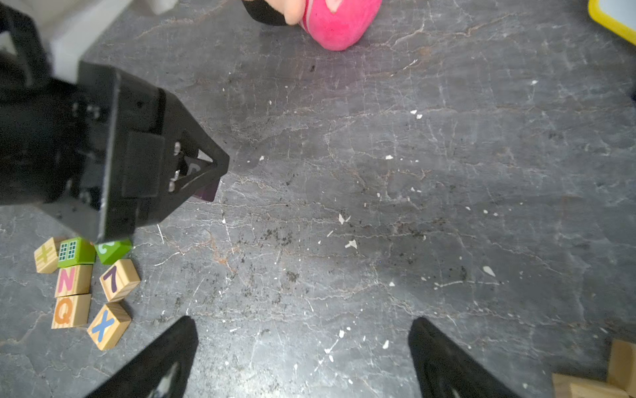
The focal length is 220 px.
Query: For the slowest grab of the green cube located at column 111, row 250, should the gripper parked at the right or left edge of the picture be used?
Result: right
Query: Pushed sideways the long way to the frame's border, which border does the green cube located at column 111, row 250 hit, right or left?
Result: right
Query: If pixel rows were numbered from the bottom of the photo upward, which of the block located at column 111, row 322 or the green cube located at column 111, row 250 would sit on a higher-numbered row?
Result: the green cube
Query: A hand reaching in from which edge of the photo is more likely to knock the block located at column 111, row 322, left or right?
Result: left
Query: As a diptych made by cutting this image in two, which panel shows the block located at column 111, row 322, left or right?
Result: left
